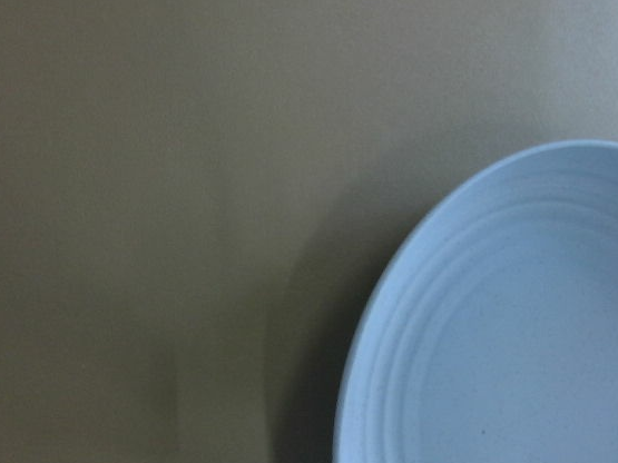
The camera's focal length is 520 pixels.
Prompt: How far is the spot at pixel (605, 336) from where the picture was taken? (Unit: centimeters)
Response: 23.2 cm.

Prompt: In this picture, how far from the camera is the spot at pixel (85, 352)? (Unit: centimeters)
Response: 17.1 cm.

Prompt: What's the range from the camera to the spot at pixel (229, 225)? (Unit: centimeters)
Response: 18.7 cm.

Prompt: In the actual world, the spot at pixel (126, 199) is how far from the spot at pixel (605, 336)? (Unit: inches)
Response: 8.4 in.

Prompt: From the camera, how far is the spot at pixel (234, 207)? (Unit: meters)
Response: 0.188 m.

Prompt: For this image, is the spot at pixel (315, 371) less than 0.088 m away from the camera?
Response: No.

